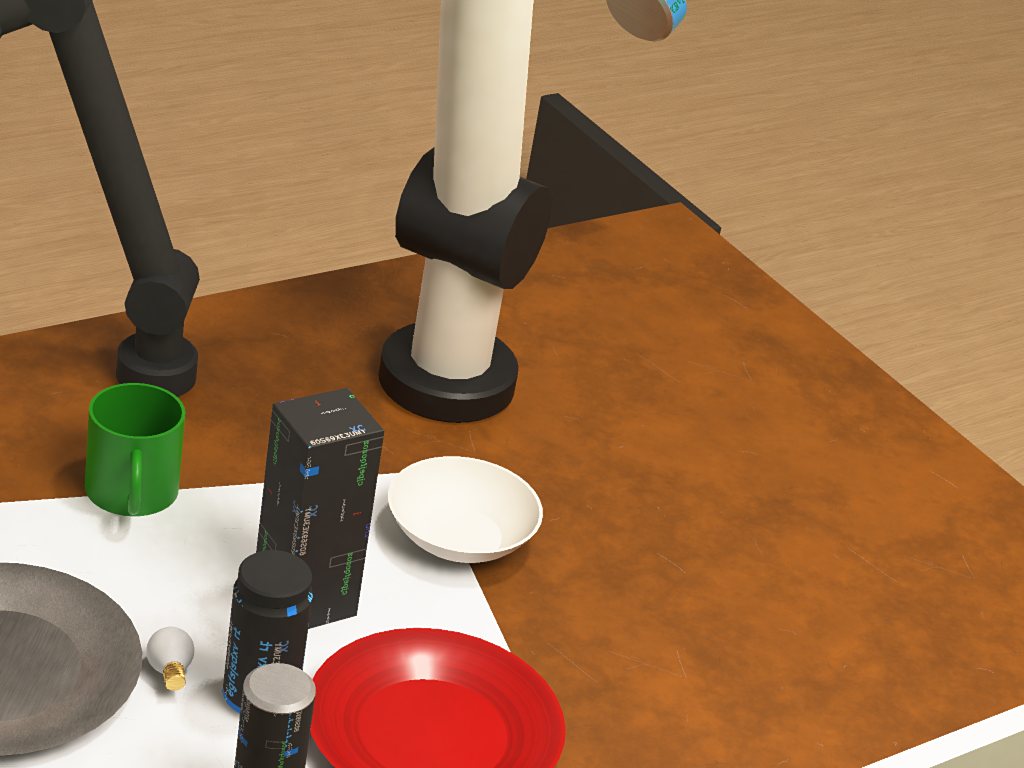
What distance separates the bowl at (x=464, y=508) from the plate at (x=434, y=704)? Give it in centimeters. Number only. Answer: 27
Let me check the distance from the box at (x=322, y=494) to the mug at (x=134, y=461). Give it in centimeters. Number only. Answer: 21
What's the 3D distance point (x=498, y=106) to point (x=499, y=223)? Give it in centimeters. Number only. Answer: 12
